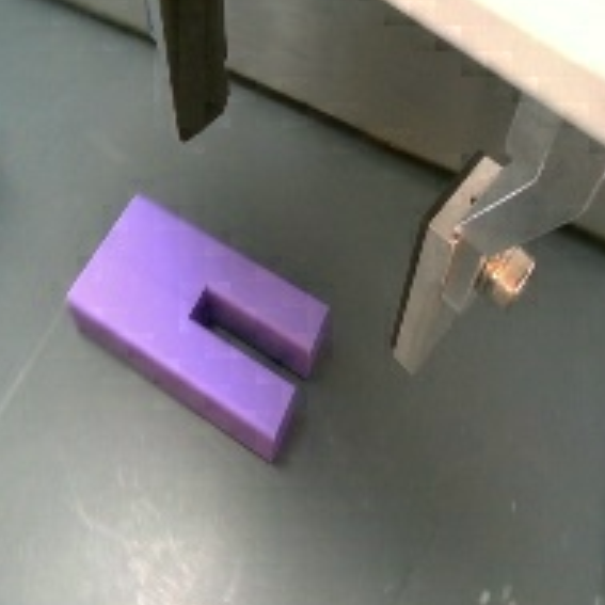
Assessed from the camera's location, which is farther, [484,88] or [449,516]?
[484,88]

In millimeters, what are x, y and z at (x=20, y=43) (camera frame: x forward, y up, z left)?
(303, 123, 177)

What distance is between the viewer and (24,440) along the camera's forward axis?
7.79 inches

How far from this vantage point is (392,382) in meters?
0.224

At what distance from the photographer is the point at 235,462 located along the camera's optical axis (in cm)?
20.2

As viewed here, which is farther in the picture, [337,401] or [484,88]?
[484,88]

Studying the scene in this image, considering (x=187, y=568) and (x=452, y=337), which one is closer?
(x=187, y=568)

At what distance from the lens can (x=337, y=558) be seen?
0.191m

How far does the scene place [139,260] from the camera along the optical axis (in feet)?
0.709

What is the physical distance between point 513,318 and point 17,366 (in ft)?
0.752

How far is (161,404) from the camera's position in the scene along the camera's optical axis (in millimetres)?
210

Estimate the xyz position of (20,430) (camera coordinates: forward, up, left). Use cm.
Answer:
(19.9, -4.0, 11.7)

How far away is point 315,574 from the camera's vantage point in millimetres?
187

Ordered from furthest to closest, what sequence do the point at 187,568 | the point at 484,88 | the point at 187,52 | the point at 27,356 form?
the point at 484,88 > the point at 27,356 > the point at 187,568 > the point at 187,52

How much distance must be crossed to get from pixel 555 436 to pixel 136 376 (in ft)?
0.599

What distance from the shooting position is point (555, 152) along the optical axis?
0.280ft

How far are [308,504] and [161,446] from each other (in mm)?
63

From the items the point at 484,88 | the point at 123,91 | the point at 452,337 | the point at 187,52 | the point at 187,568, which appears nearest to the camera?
the point at 187,52

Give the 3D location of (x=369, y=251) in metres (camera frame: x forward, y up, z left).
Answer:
(0.255, 0.019, -0.034)

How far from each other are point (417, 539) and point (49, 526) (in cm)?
14.2

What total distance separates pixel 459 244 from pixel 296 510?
11.9 centimetres

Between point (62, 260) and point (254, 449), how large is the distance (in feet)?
0.395

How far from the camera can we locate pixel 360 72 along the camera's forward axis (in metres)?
0.275
